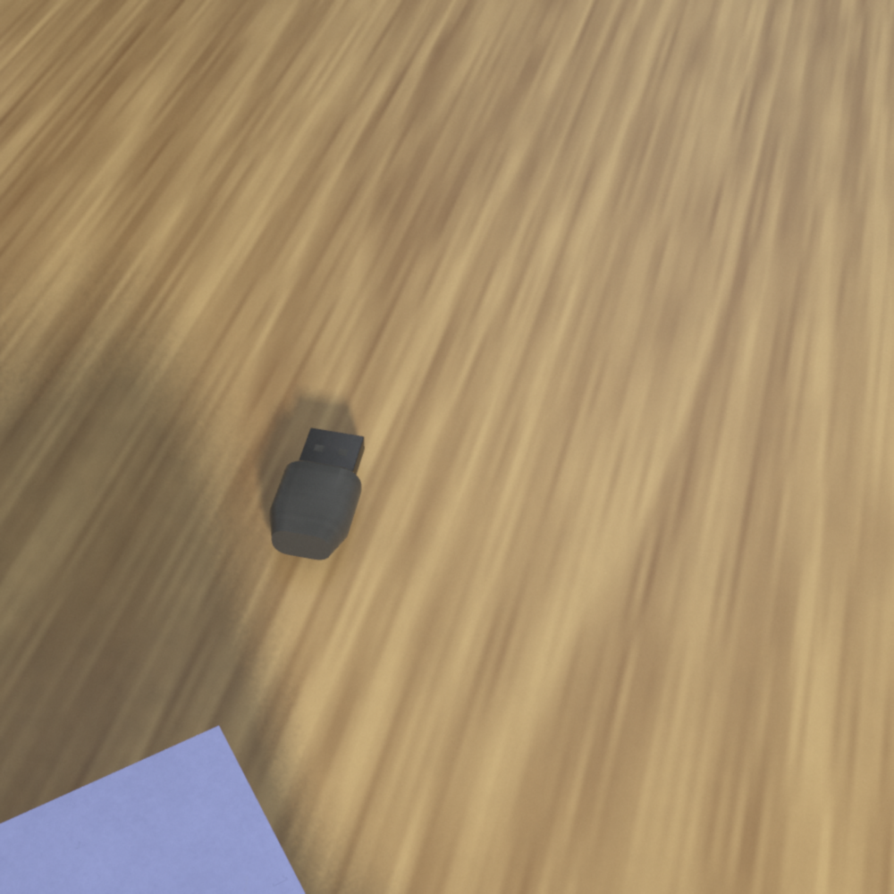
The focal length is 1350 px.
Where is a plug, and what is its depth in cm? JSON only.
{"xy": [317, 495], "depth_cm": 27.6}
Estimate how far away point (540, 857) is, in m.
0.235
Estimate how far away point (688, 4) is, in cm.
43.4
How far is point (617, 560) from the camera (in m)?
0.280
